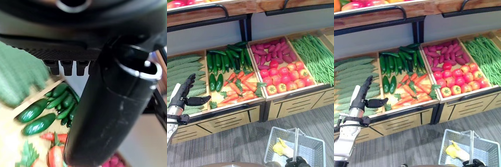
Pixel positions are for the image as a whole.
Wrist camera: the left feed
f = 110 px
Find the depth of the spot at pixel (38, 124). Seen from the camera, the spot at pixel (38, 124) lies at a depth of 31 cm.
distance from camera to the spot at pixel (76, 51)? From the viewpoint of this photo, the spot at pixel (76, 51) is 7 cm away.
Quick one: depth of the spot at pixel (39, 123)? Relative to the camera, the spot at pixel (39, 123) sits at a depth of 32 cm.
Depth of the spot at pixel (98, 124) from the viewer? The spot at pixel (98, 124) is at a depth of 6 cm.
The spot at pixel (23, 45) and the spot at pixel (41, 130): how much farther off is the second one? Relative to the spot at pixel (23, 45), the spot at pixel (41, 130) is further back by 25 cm.
